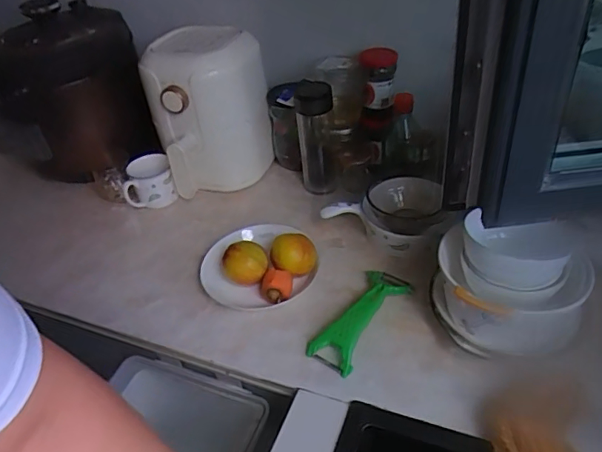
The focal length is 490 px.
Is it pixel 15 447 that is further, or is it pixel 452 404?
pixel 452 404

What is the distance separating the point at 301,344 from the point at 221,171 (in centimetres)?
37.7

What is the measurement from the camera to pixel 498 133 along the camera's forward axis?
0.437 meters

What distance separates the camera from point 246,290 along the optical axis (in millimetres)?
717

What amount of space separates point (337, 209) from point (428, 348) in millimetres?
257

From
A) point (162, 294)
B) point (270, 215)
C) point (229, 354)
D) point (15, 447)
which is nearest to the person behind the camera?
point (15, 447)

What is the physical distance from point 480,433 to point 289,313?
29.4 cm

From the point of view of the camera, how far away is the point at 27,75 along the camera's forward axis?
2.733ft

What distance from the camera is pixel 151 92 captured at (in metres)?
0.832

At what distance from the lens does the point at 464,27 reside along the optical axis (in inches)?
14.92

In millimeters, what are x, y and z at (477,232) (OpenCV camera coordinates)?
(222, 8, 602)

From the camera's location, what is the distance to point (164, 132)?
34.13 inches

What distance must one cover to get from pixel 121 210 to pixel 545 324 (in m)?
0.744

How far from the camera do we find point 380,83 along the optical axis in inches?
31.73

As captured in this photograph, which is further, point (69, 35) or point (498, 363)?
point (69, 35)

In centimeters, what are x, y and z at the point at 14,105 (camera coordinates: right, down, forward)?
(-48.0, -20.2, 84.3)

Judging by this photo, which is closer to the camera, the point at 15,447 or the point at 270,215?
the point at 15,447

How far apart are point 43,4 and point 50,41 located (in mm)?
58

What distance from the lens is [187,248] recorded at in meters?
0.821

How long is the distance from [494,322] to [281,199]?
453 millimetres

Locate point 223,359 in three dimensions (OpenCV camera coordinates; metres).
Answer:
(-0.102, 0.177, 0.653)

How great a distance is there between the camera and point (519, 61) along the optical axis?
38.0 cm

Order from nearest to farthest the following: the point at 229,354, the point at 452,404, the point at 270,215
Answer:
the point at 452,404 < the point at 229,354 < the point at 270,215
